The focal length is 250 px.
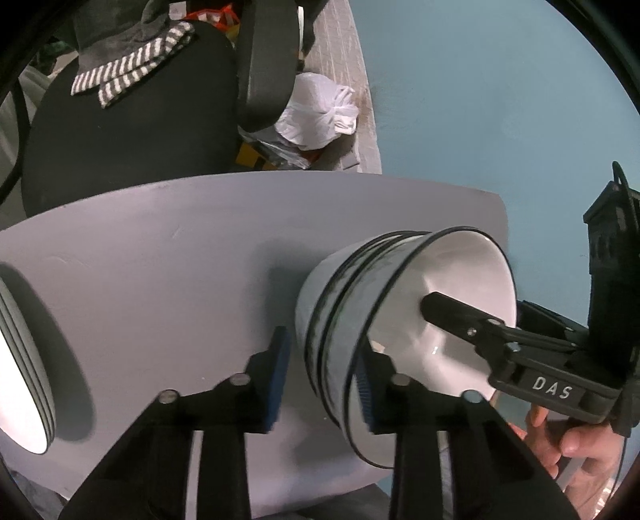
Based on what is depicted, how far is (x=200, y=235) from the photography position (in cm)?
13.2

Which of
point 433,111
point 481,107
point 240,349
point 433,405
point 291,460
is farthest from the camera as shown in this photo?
point 433,111

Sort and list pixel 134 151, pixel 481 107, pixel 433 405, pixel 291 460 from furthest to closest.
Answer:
pixel 134 151, pixel 481 107, pixel 291 460, pixel 433 405

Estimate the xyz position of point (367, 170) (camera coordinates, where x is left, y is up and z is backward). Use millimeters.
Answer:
(-113, 226, -523)

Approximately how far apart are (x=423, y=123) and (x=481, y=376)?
0.397m

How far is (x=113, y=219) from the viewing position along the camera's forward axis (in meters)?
0.108

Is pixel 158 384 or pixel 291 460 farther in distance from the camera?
pixel 291 460

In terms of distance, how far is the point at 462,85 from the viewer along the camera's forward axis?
9.44 inches

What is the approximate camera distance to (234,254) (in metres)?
0.141

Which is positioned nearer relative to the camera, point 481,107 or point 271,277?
point 271,277

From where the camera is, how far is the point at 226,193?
13.4 cm

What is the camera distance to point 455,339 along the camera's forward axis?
139 mm

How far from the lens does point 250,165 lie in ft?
2.036

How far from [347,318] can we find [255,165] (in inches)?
24.13

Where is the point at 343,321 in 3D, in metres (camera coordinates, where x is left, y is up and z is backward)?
(-0.009, -0.019, -0.085)

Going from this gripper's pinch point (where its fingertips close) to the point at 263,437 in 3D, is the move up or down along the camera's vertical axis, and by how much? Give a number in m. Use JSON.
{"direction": "down", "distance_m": 0.107}

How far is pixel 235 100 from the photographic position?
301 millimetres

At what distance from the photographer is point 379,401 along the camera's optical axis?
6.9cm

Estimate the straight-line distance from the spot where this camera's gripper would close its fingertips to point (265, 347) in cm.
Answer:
4.8

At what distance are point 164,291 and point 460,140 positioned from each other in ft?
1.311

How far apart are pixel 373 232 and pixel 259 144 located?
487mm

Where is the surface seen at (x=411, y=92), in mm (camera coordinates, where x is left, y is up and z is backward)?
(-170, 322, -337)

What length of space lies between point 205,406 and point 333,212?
0.444ft

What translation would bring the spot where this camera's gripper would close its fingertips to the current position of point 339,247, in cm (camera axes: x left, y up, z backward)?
(-1.5, 4.9, -3.6)

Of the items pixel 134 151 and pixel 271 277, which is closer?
pixel 271 277

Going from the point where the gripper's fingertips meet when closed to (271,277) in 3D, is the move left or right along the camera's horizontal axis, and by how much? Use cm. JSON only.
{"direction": "left", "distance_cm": 2.9}

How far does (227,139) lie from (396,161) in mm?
312
